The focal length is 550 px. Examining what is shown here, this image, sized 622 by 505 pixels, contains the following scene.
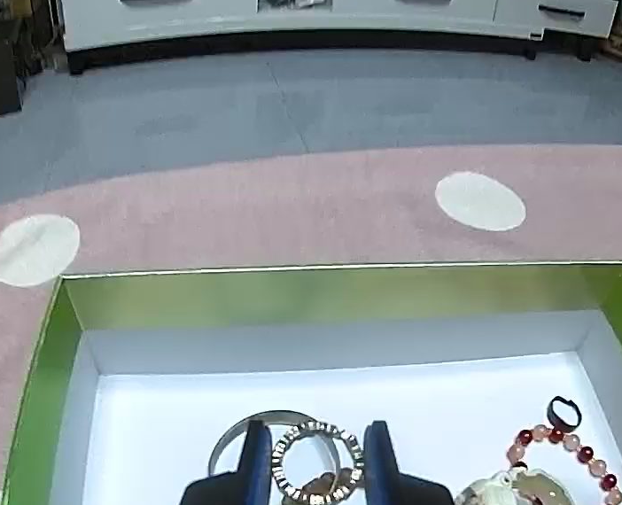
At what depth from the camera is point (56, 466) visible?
0.187 m

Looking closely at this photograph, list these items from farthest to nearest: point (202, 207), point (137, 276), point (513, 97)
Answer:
point (513, 97) → point (202, 207) → point (137, 276)

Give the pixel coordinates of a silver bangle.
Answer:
[229,435]

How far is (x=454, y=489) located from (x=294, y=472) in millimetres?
74

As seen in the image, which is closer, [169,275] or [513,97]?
[169,275]

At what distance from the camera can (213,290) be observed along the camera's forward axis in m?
0.228

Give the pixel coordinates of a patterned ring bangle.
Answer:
(314, 462)

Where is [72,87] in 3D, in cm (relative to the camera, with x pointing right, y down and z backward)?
(-72.4, -51.6, -150.0)

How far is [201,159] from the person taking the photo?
122.4cm

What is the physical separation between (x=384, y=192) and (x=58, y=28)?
1621 millimetres

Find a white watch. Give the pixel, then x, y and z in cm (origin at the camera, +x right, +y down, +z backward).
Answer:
[501, 502], at (7.3, 9.4, -18.3)

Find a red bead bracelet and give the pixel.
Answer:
(571, 453)

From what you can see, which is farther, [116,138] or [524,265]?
[116,138]

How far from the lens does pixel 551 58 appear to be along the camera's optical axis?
6.505 ft

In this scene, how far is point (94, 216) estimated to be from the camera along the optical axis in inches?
14.00

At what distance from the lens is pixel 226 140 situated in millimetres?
1294

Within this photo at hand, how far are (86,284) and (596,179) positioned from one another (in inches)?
16.83

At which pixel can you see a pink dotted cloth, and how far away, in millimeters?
(314, 206), 377 millimeters

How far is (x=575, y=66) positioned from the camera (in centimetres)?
195.6

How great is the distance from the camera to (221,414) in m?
0.251

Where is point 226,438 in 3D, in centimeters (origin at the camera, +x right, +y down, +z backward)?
(-3.9, 8.4, -23.7)

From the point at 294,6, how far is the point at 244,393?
1.610 m
